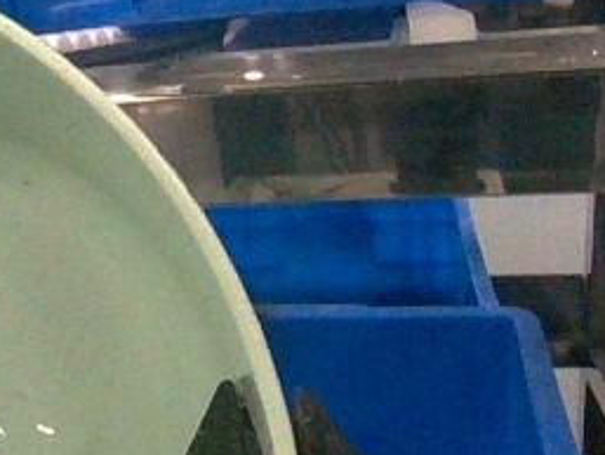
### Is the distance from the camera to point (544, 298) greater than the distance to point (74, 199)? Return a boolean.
True

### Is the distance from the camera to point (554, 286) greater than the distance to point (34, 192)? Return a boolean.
True

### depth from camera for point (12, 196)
That's 116 mm.

